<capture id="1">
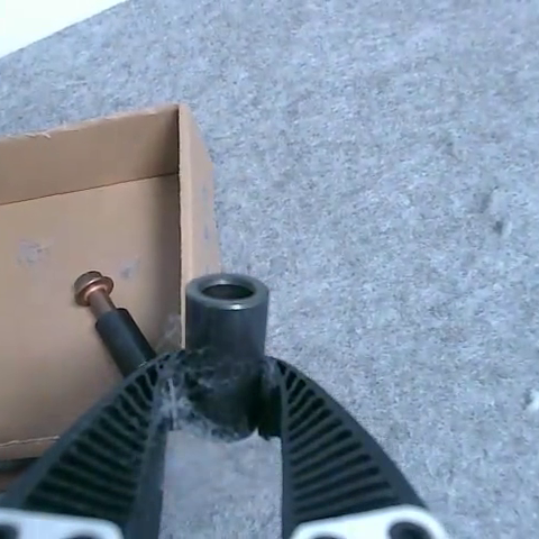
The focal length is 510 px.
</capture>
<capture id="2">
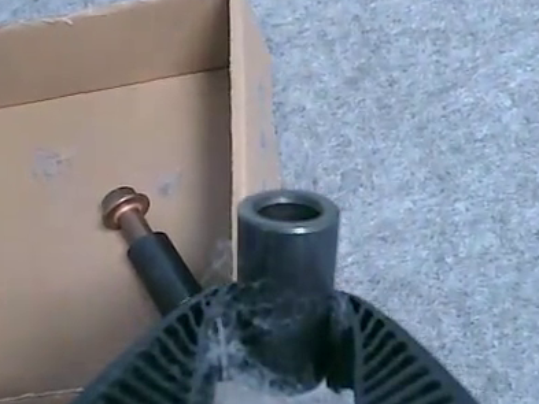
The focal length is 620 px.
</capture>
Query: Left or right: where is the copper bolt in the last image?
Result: left
